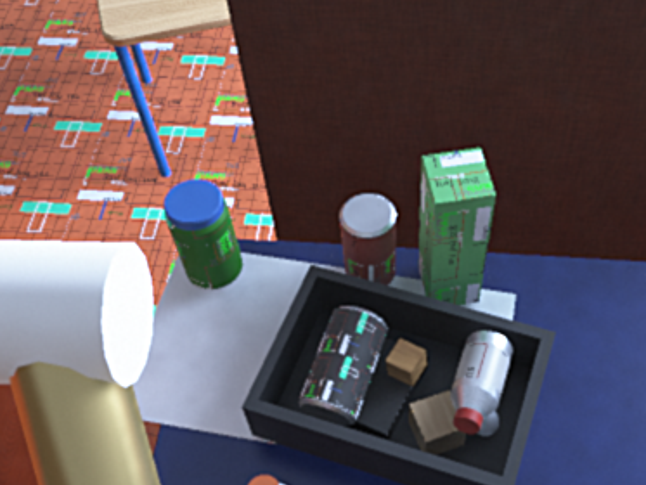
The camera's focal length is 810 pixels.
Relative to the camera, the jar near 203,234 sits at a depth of 97.0 cm.
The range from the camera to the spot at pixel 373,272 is 100.5 cm.
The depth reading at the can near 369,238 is 94.9 cm.
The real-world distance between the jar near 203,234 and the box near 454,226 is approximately 29.5 cm.
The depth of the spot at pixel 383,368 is 93.8 cm.
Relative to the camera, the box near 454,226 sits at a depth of 88.8 cm.
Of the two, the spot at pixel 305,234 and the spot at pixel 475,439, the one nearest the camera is the spot at pixel 475,439.
